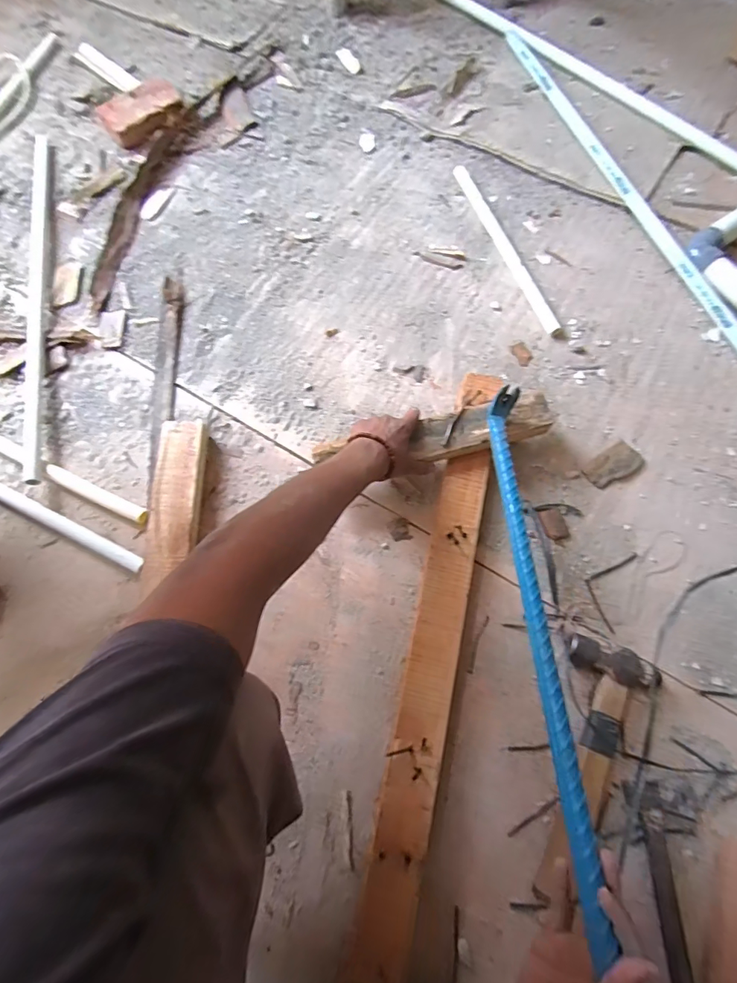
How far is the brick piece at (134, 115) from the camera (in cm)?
97.3
